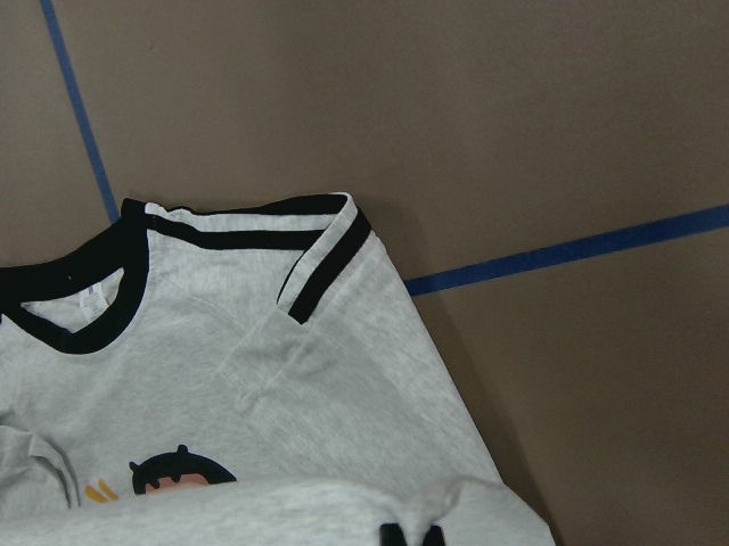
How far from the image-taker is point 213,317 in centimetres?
34.6

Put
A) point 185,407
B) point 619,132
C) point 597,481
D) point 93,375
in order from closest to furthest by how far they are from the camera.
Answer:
point 619,132 < point 597,481 < point 185,407 < point 93,375

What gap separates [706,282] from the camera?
0.797 ft

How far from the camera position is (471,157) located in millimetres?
272

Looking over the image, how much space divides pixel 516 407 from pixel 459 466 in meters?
0.050

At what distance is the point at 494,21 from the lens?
0.844 feet

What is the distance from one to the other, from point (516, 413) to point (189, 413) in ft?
0.725

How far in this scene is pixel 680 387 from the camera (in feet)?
0.834

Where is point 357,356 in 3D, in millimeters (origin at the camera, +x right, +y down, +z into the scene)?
(-5, 50, 311)

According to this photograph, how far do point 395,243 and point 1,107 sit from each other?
1.051 feet

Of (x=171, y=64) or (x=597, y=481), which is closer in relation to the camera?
(x=597, y=481)

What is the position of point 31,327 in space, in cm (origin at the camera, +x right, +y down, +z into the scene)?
(-26.3, 4.4, 41.3)

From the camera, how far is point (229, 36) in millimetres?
311

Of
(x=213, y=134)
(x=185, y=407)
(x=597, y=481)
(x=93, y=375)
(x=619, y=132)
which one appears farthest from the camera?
(x=93, y=375)

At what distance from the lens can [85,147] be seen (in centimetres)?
36.6

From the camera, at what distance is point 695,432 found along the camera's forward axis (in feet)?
0.836

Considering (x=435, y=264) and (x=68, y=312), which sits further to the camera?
(x=68, y=312)

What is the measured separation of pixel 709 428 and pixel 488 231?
0.142 m

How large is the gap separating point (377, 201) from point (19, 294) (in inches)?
12.04

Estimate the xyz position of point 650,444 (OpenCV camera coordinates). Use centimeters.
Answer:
(14.3, 8.7, 26.3)

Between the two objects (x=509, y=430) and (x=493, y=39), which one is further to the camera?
(x=509, y=430)

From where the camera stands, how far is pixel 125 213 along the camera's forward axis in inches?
14.03

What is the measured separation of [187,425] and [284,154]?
20.3cm
